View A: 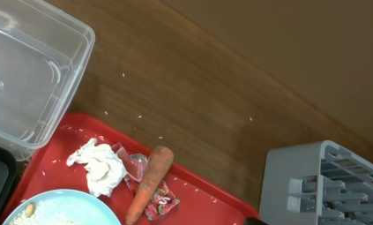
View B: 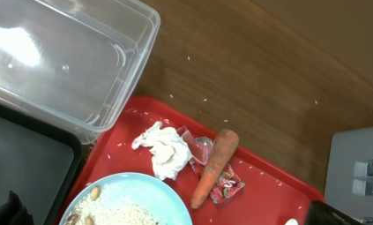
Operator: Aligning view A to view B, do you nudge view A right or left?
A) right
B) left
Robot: A
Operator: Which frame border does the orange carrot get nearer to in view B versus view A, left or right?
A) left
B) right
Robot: B
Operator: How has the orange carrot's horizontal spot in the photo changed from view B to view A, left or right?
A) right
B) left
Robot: B
